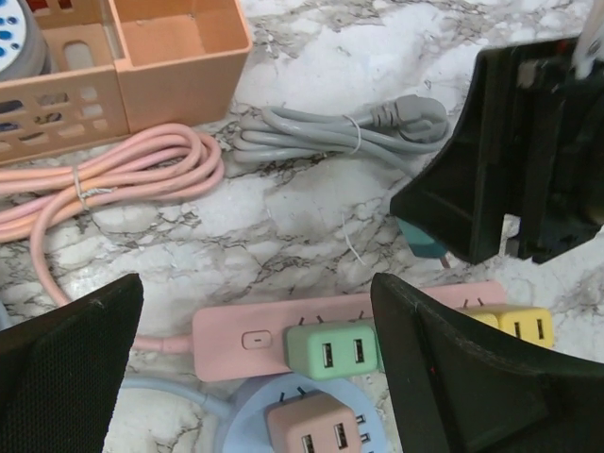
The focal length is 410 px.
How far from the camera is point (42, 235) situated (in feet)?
0.75

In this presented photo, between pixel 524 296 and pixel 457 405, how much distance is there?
311mm

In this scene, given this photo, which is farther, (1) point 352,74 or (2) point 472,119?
(1) point 352,74

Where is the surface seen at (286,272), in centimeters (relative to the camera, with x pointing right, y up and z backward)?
(-1.2, -3.2, -29.0)

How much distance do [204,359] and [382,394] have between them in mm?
139

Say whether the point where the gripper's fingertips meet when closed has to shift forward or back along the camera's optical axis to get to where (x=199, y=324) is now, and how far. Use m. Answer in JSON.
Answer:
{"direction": "forward", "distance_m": 0.091}

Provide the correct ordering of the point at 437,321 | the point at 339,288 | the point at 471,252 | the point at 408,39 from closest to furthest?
the point at 437,321, the point at 471,252, the point at 339,288, the point at 408,39

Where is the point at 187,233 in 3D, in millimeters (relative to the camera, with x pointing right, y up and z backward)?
(-77, -5, -271)

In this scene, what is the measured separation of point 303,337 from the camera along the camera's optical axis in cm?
21.7

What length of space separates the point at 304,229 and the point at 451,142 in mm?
124

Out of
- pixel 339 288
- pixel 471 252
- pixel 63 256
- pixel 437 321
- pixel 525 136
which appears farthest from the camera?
pixel 339 288

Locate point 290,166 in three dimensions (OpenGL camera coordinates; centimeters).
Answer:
(-0.9, 4.4, -30.3)

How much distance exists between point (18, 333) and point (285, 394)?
0.619 ft

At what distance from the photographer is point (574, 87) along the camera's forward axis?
16.3 centimetres

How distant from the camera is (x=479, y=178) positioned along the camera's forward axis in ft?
0.63

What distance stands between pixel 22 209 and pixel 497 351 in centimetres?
25.8

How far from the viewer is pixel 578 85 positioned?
0.16 meters

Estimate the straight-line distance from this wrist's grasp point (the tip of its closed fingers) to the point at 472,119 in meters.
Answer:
0.13

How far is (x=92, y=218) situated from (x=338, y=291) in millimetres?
175

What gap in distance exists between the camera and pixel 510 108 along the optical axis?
175mm

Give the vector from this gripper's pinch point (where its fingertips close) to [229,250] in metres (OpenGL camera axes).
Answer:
(-0.033, 0.004, -0.131)

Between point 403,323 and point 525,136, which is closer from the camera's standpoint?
point 403,323

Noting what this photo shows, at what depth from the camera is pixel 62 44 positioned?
26.0 cm

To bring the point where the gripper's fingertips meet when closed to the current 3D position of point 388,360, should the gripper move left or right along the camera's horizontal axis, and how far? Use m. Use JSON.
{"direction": "right", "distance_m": 0.044}

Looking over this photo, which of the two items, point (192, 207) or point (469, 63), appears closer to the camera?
point (192, 207)

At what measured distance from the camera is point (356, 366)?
8.56 inches

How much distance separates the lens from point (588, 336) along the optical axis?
1.212ft
